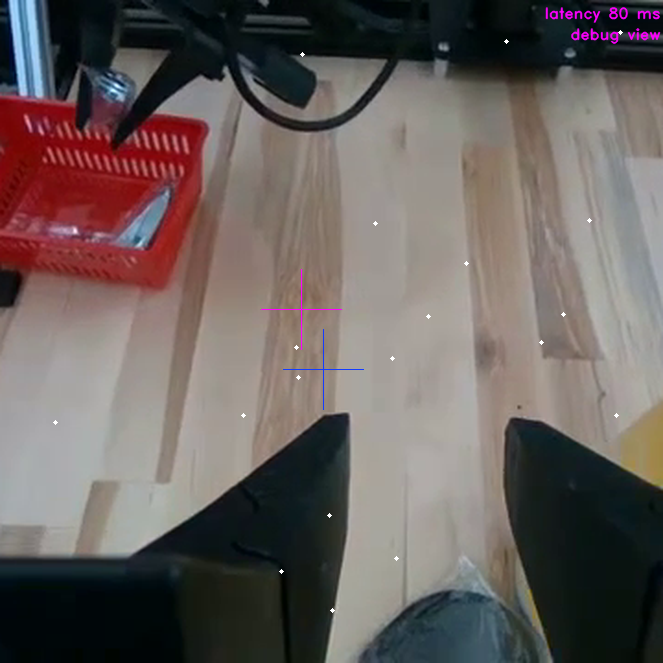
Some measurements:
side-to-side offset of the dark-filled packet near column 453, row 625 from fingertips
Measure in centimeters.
3.0 centimetres to the right.
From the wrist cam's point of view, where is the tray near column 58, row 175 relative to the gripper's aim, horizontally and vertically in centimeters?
24.5 centimetres to the left; 0.9 centimetres up.
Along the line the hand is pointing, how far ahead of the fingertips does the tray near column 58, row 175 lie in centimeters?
36.0 centimetres.
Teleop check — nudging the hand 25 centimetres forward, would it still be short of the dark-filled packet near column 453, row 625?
No.
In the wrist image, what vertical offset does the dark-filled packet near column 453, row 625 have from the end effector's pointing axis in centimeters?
18.3 centimetres down.
